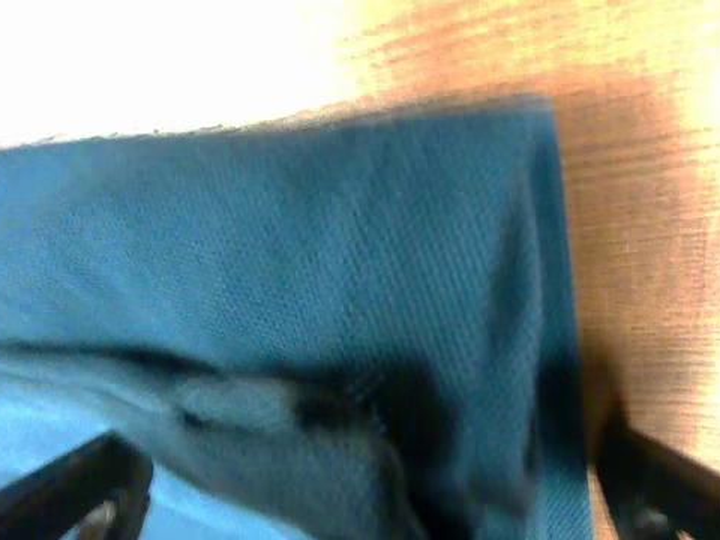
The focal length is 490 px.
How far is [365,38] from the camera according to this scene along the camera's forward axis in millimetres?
84

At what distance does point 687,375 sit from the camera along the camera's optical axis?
8.2 centimetres

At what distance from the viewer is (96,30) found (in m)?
0.104

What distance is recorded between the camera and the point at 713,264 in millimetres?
75

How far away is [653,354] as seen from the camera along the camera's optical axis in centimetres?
8.3

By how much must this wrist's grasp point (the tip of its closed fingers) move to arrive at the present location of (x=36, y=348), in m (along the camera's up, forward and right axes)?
(0.015, 0.030, -0.085)

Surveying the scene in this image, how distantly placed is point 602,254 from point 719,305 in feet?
0.066

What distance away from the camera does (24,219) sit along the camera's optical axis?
0.391ft

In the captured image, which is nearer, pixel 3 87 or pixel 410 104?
pixel 410 104

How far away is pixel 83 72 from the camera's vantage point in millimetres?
109

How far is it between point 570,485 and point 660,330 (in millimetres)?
34

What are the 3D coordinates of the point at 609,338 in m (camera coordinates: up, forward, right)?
(-0.012, 0.085, 0.045)

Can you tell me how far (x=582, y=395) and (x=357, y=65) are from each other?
0.243 feet

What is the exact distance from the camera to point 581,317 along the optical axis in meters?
0.086

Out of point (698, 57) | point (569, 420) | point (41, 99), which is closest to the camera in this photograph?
point (698, 57)

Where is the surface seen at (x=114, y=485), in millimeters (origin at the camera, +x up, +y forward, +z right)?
(-36, 83, -41)

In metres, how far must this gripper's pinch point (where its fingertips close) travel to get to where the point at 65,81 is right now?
0.106

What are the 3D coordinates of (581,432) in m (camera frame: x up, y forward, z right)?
(-0.031, 0.089, 0.042)

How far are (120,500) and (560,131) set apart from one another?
0.096 meters

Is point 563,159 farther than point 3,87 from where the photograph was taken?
No

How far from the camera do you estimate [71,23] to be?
0.106 m

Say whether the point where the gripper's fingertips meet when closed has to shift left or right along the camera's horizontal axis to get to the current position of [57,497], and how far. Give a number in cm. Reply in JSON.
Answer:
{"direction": "left", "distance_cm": 4.7}

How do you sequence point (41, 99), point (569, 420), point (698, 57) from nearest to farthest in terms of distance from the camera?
point (698, 57)
point (569, 420)
point (41, 99)

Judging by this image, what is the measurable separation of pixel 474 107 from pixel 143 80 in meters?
0.070

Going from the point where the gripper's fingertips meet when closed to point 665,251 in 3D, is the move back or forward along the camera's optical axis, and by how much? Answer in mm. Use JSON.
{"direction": "back", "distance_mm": 18}

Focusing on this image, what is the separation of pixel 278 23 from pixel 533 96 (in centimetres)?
4.7
